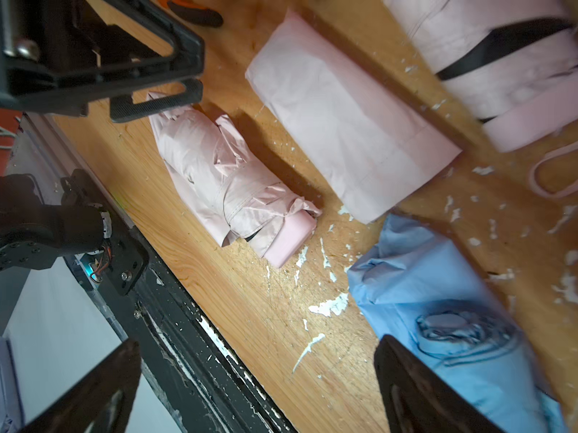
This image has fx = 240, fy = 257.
Give the straight-line distance between the bare pink umbrella seen at (232, 180) and the tool tip. roughly 0.145 meters
how far forward along the gripper's pointing direction is the blue umbrella seen at (465, 337) relative to the finger tips roughly 0.036 meters
how far sideways is the blue umbrella seen at (465, 337) from the tool tip 0.121 meters right
